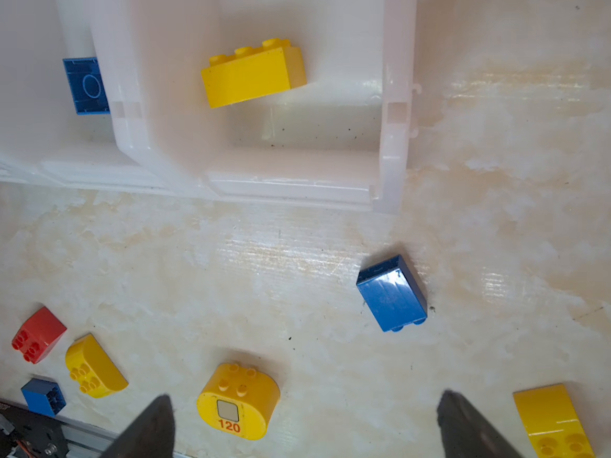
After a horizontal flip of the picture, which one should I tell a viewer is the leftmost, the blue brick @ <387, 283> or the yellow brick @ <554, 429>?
The yellow brick.
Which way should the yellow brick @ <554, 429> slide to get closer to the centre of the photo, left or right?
Left.
